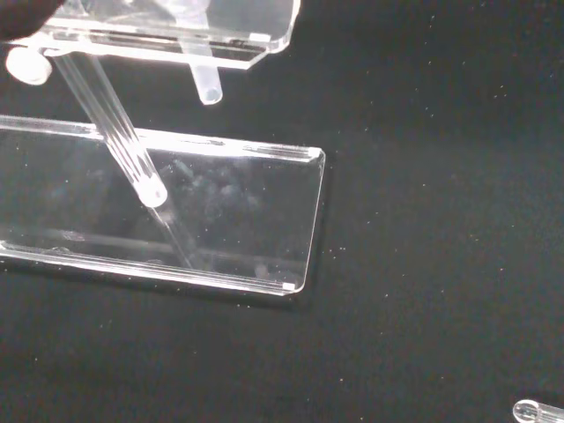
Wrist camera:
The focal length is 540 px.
Distance from pixel column 72, row 181 to pixel column 225, row 225? In centimeters, please. Leave out the unit.
10
i need the depth for pixel column 162, row 181
In centimeters, please. Leave out the unit.
33
Is pixel column 170, row 404 farther from the camera than pixel column 72, row 181? True or false?
false
What distance separates pixel column 225, row 225 from the camera? In centimeters, please. Leave out the unit.
32
